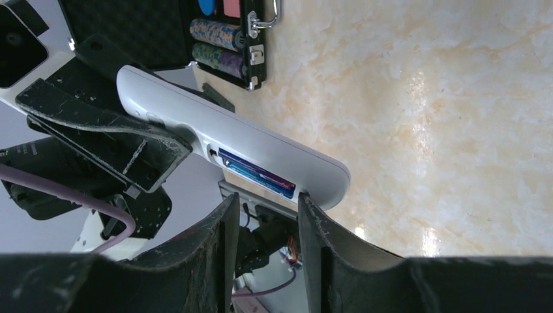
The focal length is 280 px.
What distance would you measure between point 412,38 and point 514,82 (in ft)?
0.31

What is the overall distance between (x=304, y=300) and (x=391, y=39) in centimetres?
59.6

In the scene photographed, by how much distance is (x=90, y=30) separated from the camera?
1.683 feet

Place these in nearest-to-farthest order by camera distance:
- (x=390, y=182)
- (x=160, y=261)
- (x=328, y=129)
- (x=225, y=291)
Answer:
(x=160, y=261), (x=225, y=291), (x=390, y=182), (x=328, y=129)

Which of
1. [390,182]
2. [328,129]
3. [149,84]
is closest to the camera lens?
[149,84]

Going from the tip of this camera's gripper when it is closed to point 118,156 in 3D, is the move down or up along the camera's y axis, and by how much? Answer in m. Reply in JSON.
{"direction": "up", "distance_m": 0.022}

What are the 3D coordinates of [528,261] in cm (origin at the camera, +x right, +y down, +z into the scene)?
(3.1, 1.3, 3.4)

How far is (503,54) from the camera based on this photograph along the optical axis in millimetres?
220

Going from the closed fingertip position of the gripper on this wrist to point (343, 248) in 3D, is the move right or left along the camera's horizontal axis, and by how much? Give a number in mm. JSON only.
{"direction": "right", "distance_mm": 23}

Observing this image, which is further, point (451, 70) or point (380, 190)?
point (380, 190)

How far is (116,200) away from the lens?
290mm

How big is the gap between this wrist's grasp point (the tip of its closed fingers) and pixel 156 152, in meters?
0.08

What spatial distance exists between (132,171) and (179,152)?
0.206 ft

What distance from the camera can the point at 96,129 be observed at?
16.7 cm

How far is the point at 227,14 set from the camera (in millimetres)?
458

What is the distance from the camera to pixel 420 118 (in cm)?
29.2

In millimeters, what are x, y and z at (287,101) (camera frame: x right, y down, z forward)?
(18, -92, 455)

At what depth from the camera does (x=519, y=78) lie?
218mm

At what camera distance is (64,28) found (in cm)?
58.2

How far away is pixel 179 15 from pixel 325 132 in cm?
38.5

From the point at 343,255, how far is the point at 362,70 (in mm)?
298

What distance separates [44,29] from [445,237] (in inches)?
16.52

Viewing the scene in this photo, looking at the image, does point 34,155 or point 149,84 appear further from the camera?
point 34,155

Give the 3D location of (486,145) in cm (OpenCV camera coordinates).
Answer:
(19.0, -1.2, 25.3)

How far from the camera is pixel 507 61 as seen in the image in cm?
22.0

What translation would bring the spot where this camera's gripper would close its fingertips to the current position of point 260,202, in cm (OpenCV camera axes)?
(-3.4, 8.3, 51.8)

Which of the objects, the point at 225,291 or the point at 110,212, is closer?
the point at 225,291
